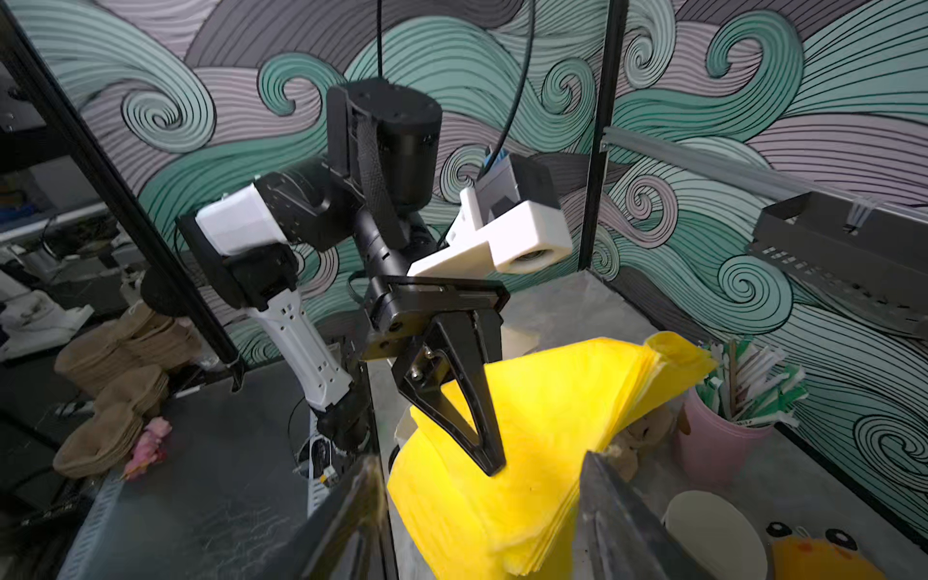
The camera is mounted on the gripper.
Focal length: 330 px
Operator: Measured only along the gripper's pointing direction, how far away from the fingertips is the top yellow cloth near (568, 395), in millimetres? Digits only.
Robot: 61
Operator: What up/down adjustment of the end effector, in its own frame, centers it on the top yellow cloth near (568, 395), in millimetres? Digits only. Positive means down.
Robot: 32
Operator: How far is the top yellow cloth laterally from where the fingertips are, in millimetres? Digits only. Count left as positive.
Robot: -47
